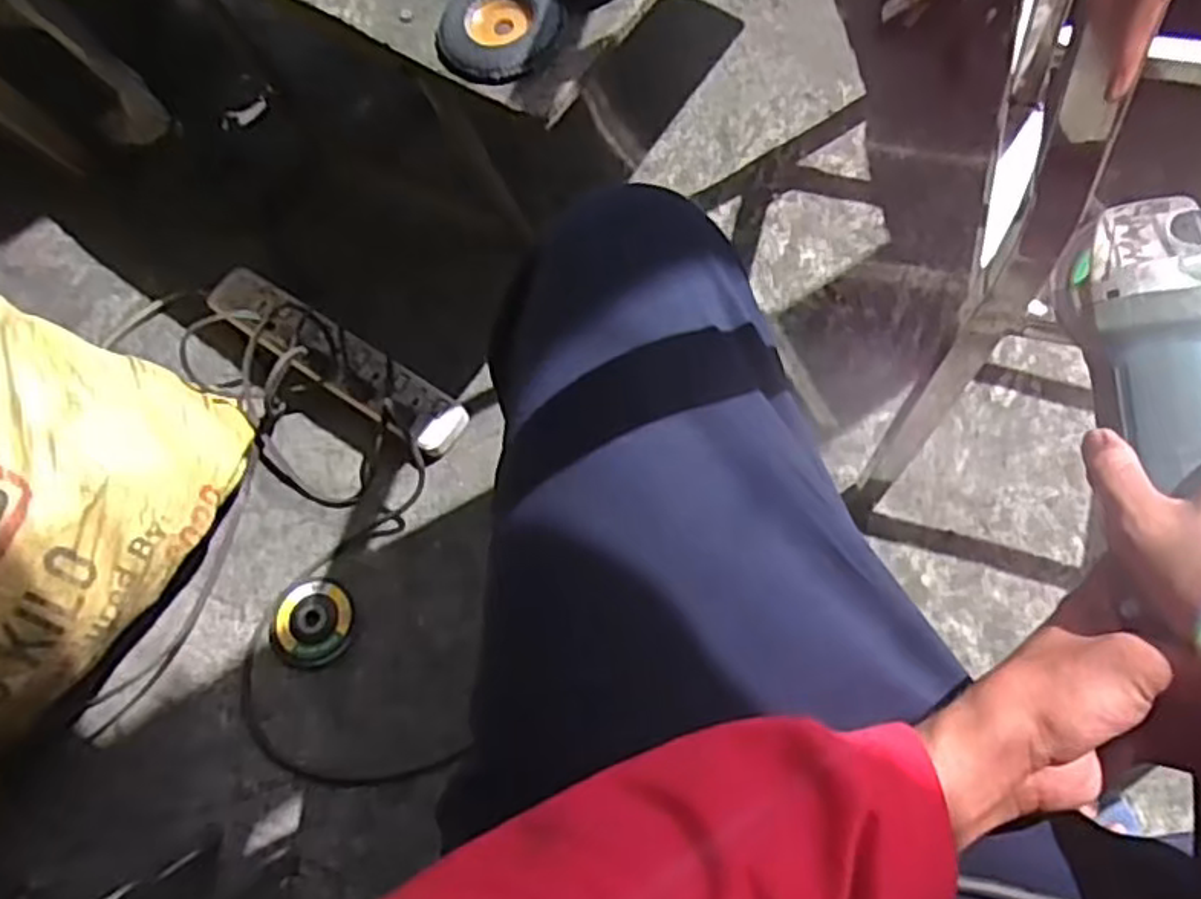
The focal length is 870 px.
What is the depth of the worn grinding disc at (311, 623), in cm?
88.8
